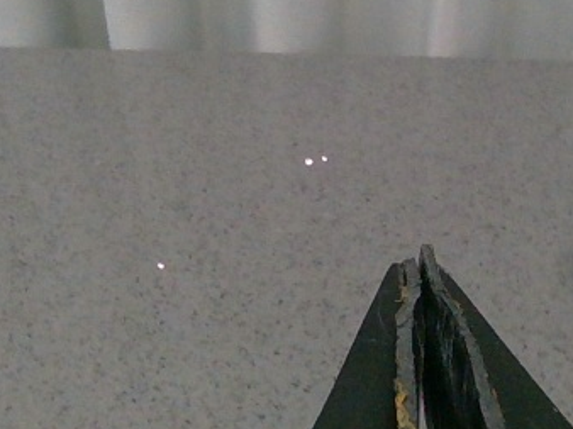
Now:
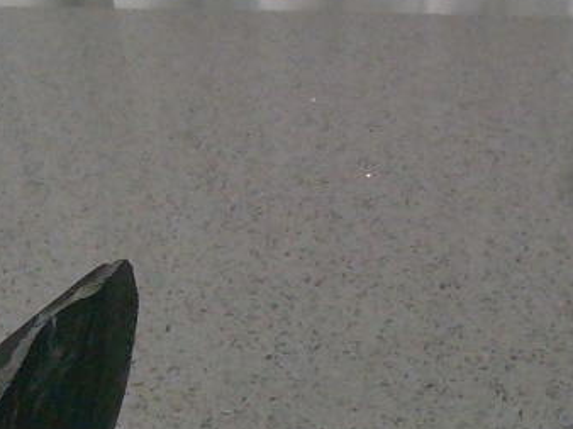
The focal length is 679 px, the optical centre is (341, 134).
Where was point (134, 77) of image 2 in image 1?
[127, 132]
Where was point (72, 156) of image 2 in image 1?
[59, 230]
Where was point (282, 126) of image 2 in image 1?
[276, 194]
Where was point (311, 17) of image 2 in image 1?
[310, 60]
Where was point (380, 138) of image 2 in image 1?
[377, 209]
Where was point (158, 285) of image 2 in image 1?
[142, 390]
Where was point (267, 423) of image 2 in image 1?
out of view
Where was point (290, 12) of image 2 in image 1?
[289, 54]
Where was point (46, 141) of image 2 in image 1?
[34, 211]
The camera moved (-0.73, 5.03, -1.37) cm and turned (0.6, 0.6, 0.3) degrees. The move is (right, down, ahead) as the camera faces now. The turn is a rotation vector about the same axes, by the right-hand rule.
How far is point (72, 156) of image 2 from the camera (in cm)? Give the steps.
Match in image 1: (59, 230)
Lens distortion: small
Corrected for the turn = (59, 230) rotated by (-0.6, -0.6, -0.3) degrees = (51, 239)
Shift in y = 239 - 156 = 83 px
Pixels from centre = 239 - 134 = 105 px
Depth = (focal length * move down - pixels from centre * move ahead) / shift = (679 * 5.03 - 105 * (-1.37)) / 83 = (3415.37 - (-143.85)) / 83 = 3559.22 / 83 = 42.9 cm
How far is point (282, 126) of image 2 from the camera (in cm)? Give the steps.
Match in image 1: (276, 194)
Lens distortion: small
Corrected for the turn = (276, 194) rotated by (-0.6, -0.6, -0.3) degrees = (269, 202)
Shift in y = 202 - 126 = 76 px
Pixels from centre = 202 - 134 = 68 px
Depth = (focal length * move down - pixels from centre * move ahead) / shift = (679 * 5.03 - 68 * (-1.37)) / 76 = (3415.37 - (-93.16)) / 76 = 3508.53 / 76 = 46.2 cm
